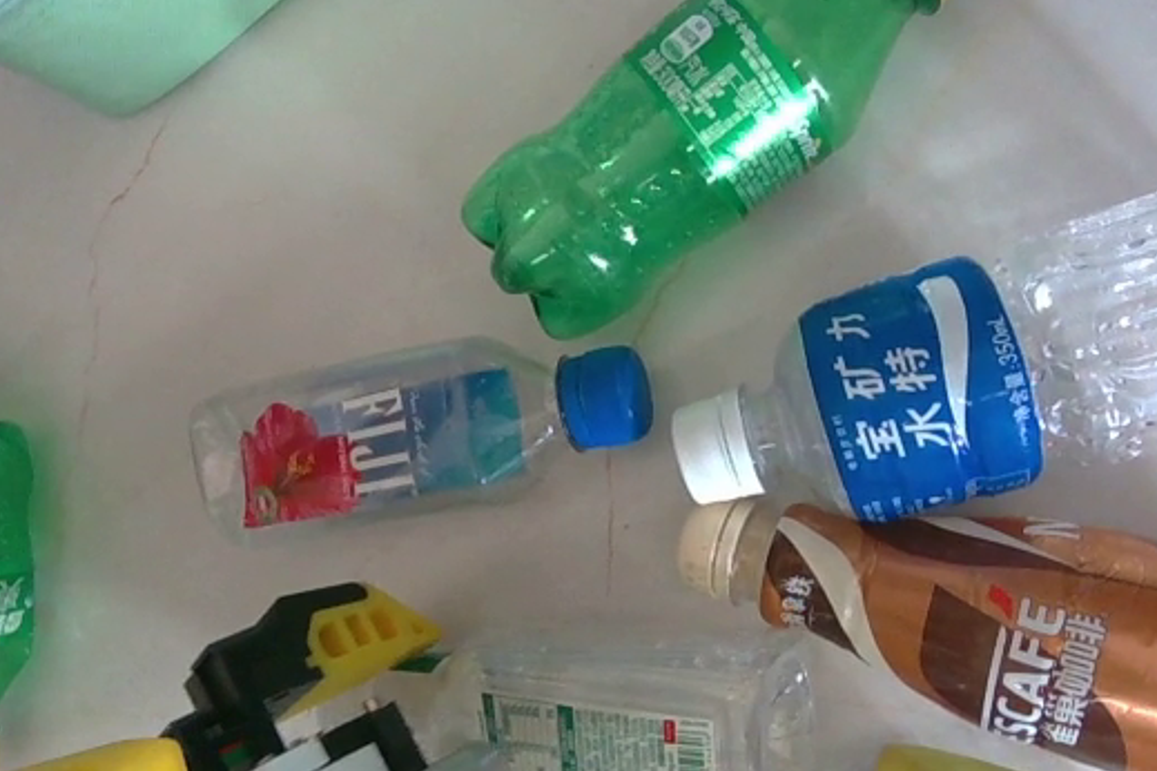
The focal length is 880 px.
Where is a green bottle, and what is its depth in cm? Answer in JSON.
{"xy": [701, 139], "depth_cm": 23.4}
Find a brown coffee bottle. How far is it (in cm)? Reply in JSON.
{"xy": [990, 640], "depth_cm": 20.8}
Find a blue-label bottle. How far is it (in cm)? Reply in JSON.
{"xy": [924, 395], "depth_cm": 20.7}
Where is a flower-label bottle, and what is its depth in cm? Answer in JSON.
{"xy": [389, 440], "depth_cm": 27.7}
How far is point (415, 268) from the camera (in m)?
0.334
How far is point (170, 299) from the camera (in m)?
0.382
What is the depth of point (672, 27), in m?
0.238
